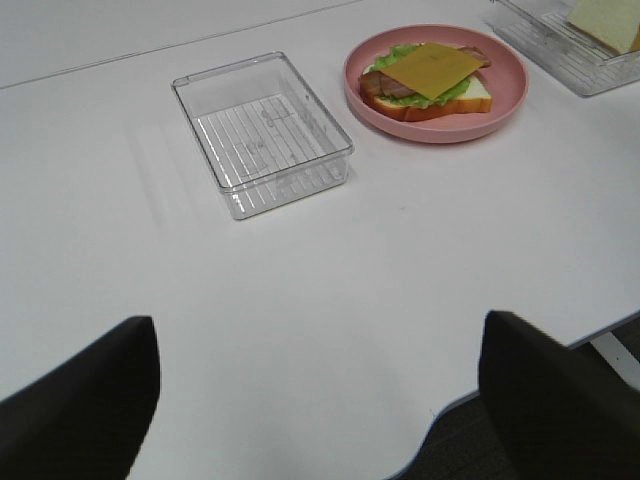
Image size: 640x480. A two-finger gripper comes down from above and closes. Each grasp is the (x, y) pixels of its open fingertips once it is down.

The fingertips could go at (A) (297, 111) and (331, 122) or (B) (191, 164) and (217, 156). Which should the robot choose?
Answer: B

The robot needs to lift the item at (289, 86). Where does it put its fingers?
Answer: [[185, 161], [219, 151]]

